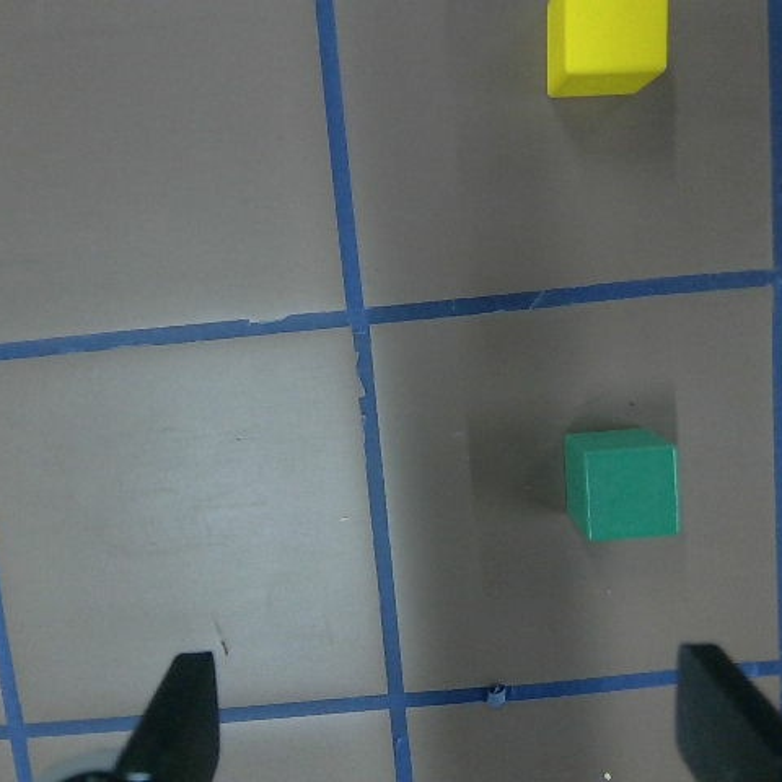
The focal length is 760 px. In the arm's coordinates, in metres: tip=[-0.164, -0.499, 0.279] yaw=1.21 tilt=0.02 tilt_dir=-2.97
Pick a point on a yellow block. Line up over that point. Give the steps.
Yellow block: at (608, 44)
Where the gripper would land: (411, 443)
Offset right in the picture ≈ 0.097 m
Offset up in the picture ≈ 0.203 m
Picture right, in the arm's axes = (cos(yaw), sin(yaw)) = (cos(1.21), sin(1.21)) = (0.353, 0.936)
Picture up, in the arm's axes = (-sin(yaw), cos(yaw)) = (-0.936, 0.353)
Move = offset right × picture right + offset up × picture up = 0.097 × (0.353, 0.936) + 0.203 × (-0.936, 0.353) = (-0.156, 0.162) m
New position = tip + move = (-0.164, -0.499) + (-0.156, 0.162) = (-0.320, -0.337) m
Distance to move = √((-0.156)² + 0.162²) = 0.225 m
Already lined up (within 0.02 m)? 0.225 ≥ 0.02, so no
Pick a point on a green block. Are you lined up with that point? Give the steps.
Green block: at (623, 473)
Where the gripper would land: (411, 443)
Offset right in the picture ≈ 0.110 m
Offset up in the picture ≈ -0.010 m
Picture right, in the arm's axes = (cos(yaw), sin(yaw)) = (cos(1.21), sin(1.21)) = (0.353, 0.936)
Picture up, in the arm's axes = (-sin(yaw), cos(yaw)) = (-0.936, 0.353)
Move = offset right × picture right + offset up × picture up = 0.110 × (0.353, 0.936) + (-0.010) × (-0.936, 0.353) = (0.048, 0.099) m
New position = tip + move = (-0.164, -0.499) + (0.048, 0.099) = (-0.116, -0.400) m
Distance to move = √(0.048² + 0.099²) = 0.110 m
Lined up (within 0.02 m)? 0.110 ≥ 0.02, so no
